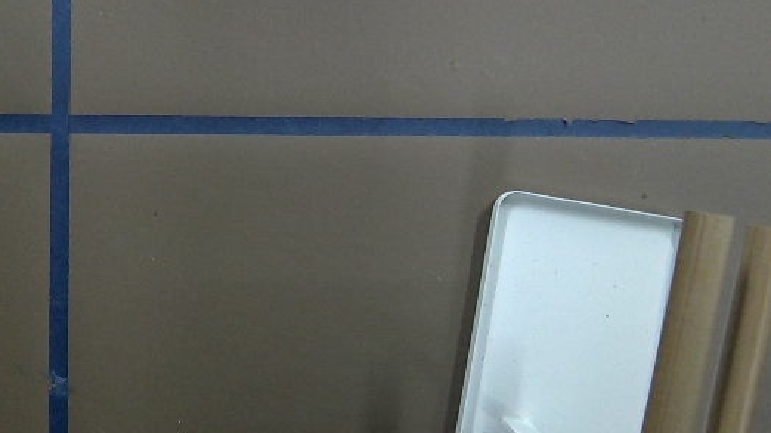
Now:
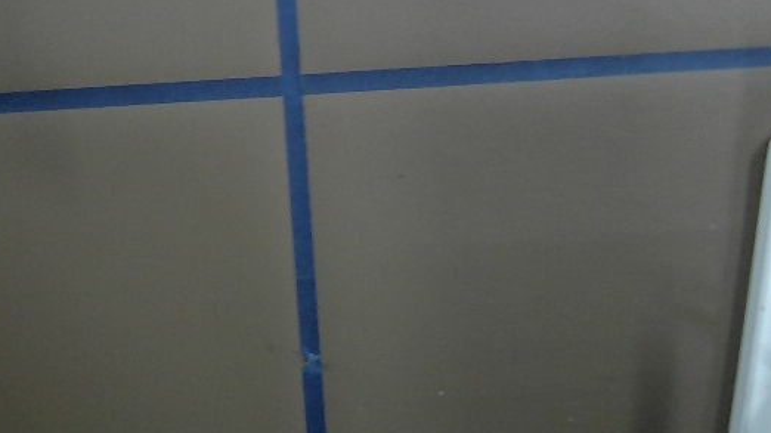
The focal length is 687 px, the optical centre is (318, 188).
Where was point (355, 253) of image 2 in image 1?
[108, 283]
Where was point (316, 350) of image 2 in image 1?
[64, 374]
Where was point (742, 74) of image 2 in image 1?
[471, 143]
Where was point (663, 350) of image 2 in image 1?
[391, 393]
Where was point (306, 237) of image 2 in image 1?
[63, 265]
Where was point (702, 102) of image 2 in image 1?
[434, 166]
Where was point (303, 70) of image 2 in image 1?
[72, 111]
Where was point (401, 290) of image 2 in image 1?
[148, 320]
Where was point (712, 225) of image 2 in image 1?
[440, 278]
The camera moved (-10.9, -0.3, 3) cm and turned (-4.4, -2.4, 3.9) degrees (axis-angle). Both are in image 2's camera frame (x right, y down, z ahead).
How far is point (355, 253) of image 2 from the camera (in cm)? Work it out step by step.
In image 1: (108, 283)
Lens distortion: small
Corrected for the turn = (108, 283) rotated by (4.4, 2.4, -3.9) degrees = (146, 242)
Shift in x = 146 − 355 = -209 px
Pixels from centre = 146 − 318 = -172 px
Depth = (focal length × move right − pixels from centre × move ahead) ÷ shift = (687 × (-10.9) − (-172) × 3) ÷ (-209) = (-7488.3 − (-516)) ÷ (-209) = -6972.3 ÷ (-209) = 33.4 cm
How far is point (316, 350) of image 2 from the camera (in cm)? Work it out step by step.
In image 1: (64, 374)
Lens distortion: small
Corrected for the turn = (64, 374) rotated by (4.4, 2.4, -3.9) degrees = (111, 332)
Shift in x = 111 − 316 = -205 px
Pixels from centre = 111 − 318 = -207 px
Depth = (focal length × move right − pixels from centre × move ahead) ÷ shift = (687 × (-10.9) − (-207) × 3) ÷ (-205) = (-7488.3 − (-621)) ÷ (-205) = -6867.3 ÷ (-205) = 33.5 cm
